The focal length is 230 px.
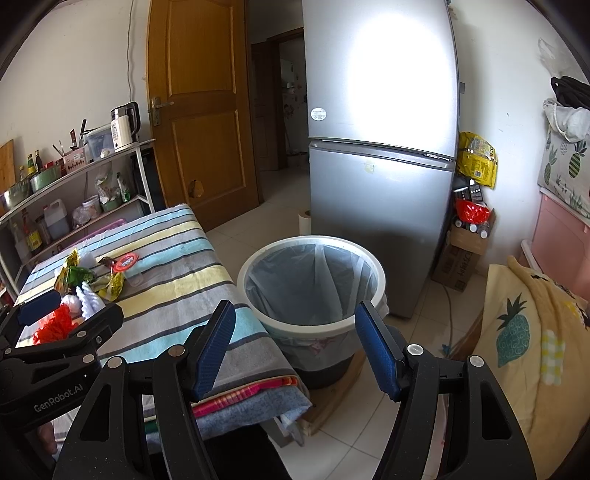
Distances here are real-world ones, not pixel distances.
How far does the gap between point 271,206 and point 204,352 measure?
1834mm

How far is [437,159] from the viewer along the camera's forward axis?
48.9 cm

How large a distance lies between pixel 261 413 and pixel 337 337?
0.488 ft

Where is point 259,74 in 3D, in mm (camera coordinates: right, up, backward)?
(-457, 2315, -2353)

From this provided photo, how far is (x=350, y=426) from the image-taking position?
48.4 cm

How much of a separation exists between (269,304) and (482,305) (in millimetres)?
1026

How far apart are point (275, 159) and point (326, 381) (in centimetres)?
293.0

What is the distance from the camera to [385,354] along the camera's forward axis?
7.3 cm

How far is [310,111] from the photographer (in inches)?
25.75

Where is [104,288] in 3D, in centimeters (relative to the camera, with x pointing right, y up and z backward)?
(-29.5, -6.2, -26.1)

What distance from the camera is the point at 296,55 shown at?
2.538 meters

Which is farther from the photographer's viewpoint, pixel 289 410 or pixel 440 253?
pixel 440 253

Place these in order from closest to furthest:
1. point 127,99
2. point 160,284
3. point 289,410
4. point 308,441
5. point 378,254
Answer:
point 289,410, point 160,284, point 308,441, point 378,254, point 127,99

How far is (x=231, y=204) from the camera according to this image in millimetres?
1639

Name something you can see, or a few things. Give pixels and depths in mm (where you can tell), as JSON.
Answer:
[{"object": "silver fridge", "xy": [384, 155], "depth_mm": 571}, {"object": "white bin", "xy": [312, 286], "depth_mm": 500}, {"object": "cardboard box", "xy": [463, 259], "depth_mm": 810}, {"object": "yellow pineapple blanket", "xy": [527, 340]}]

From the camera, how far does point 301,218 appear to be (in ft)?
3.550

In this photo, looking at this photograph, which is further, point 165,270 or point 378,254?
point 378,254

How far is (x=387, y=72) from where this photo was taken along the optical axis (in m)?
0.435
